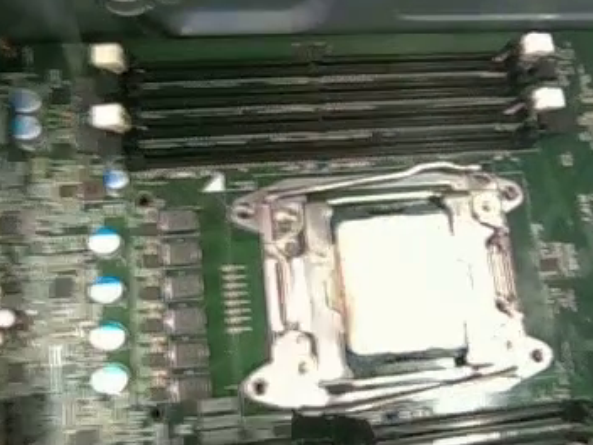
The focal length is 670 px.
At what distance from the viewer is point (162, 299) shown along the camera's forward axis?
0.699ft

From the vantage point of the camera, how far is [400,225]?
224 millimetres

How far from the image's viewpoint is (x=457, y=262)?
225mm

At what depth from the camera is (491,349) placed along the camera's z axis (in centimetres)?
22.3

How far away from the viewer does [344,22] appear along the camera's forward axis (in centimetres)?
23.7

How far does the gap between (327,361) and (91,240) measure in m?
0.08

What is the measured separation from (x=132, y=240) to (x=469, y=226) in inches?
4.45

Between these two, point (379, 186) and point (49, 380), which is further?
point (379, 186)

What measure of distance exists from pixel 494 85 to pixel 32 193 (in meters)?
0.17

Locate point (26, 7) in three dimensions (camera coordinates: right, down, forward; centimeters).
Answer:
(-8.4, -6.7, 20.3)

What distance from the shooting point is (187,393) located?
20.4cm

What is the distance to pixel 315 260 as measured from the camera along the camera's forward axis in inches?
8.61

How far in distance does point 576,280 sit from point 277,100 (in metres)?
0.12

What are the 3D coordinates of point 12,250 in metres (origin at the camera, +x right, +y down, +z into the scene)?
(-0.090, 0.009, 0.210)

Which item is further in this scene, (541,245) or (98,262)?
(541,245)

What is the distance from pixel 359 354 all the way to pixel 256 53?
0.359 feet

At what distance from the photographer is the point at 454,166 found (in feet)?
0.77

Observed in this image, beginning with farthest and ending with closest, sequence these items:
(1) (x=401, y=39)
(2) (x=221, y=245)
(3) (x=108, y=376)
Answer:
(1) (x=401, y=39)
(2) (x=221, y=245)
(3) (x=108, y=376)

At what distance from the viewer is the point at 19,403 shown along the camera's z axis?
201 mm

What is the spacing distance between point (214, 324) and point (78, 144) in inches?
2.93

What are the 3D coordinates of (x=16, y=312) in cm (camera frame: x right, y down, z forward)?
(-8.4, 2.7, 19.9)

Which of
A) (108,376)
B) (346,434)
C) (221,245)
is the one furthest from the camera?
(221,245)

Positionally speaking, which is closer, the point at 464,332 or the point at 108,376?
the point at 108,376
